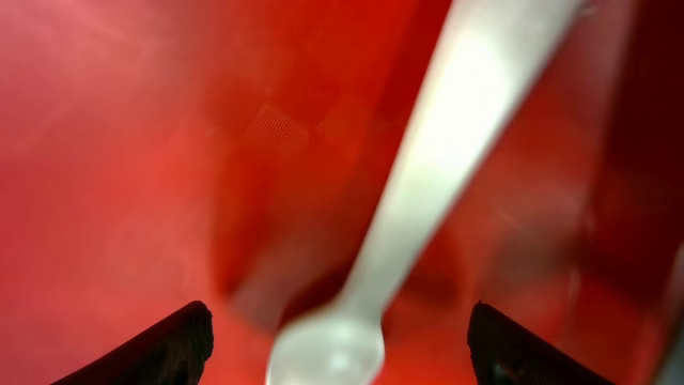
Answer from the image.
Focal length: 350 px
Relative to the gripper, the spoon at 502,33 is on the right.
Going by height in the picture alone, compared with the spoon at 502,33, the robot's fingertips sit lower.
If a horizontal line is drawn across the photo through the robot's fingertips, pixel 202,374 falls below it.
